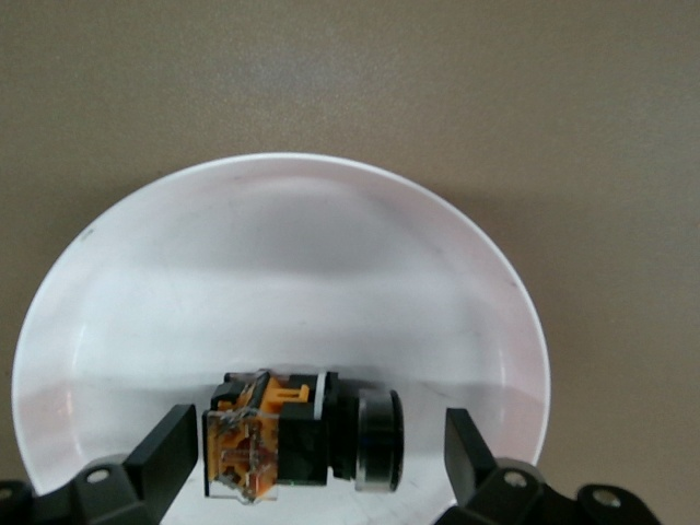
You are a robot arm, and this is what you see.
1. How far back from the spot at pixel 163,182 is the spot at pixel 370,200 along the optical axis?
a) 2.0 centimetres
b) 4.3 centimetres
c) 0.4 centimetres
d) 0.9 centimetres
a
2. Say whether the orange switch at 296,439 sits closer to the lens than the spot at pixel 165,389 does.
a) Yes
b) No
a
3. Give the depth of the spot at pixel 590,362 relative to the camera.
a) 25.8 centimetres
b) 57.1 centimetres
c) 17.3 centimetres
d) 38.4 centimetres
c
